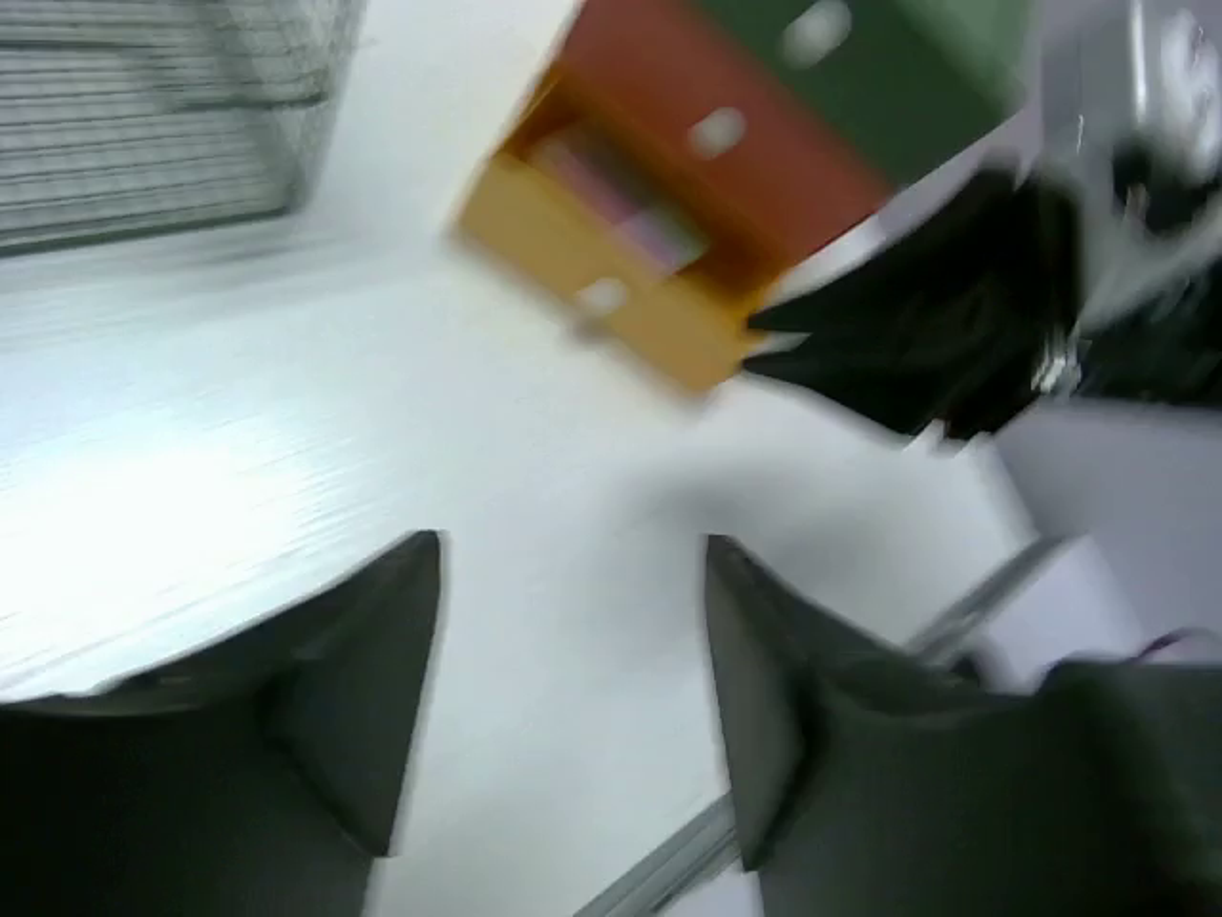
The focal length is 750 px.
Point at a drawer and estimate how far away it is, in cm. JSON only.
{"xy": [652, 62], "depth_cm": 38.5}
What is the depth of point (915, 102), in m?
0.350
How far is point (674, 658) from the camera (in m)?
0.417
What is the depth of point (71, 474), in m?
0.304
